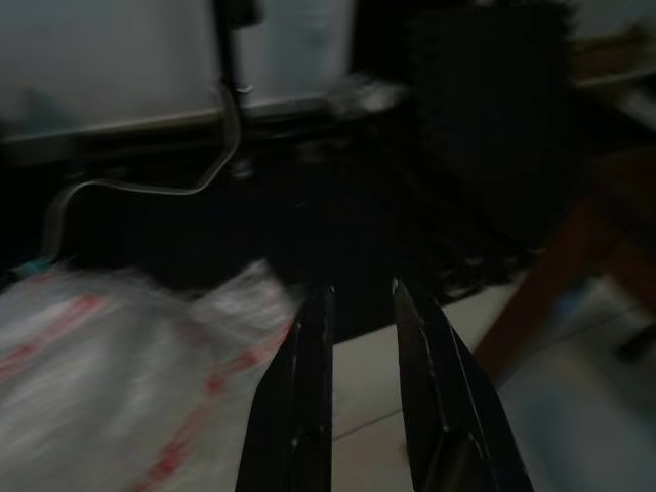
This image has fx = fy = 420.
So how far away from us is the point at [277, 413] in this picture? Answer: 7 centimetres.
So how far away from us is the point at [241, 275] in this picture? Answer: 86 centimetres.
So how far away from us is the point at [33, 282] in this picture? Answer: 67 centimetres.
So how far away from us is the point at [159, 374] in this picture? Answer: 60 centimetres.
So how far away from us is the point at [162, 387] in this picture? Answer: 59 centimetres.
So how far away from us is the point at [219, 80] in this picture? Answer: 98 centimetres.
